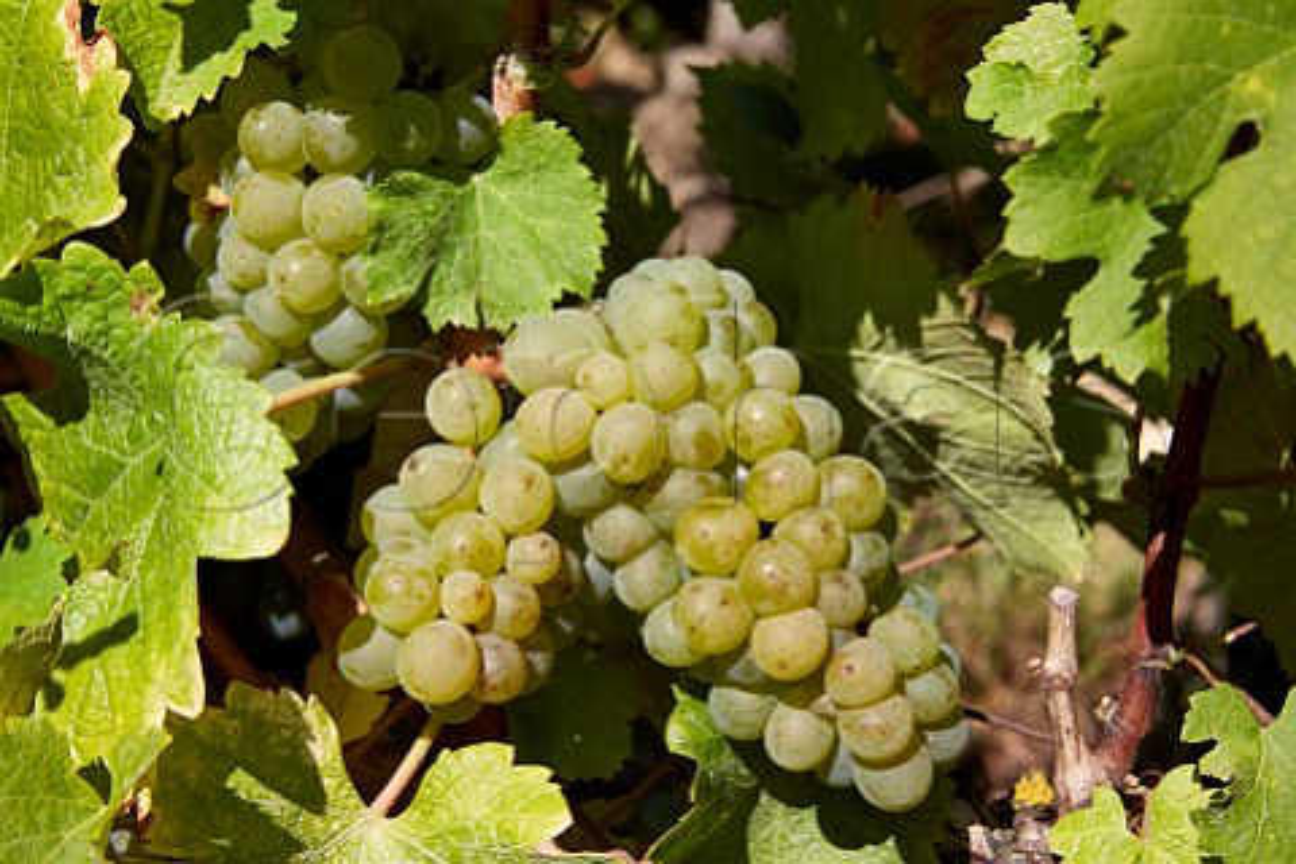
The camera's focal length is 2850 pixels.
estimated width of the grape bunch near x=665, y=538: 0.105 metres
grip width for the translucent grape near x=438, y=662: 0.015 metres
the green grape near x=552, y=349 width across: 0.014 metres
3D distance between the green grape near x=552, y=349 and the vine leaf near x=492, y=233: 0.029 metres
